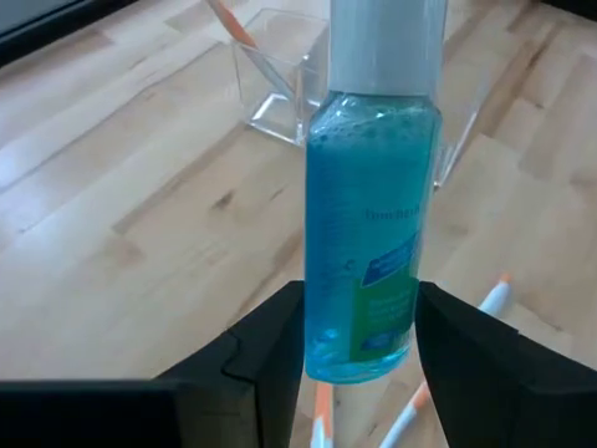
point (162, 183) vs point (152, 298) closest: point (152, 298)
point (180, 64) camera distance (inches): 16
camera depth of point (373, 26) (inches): 3
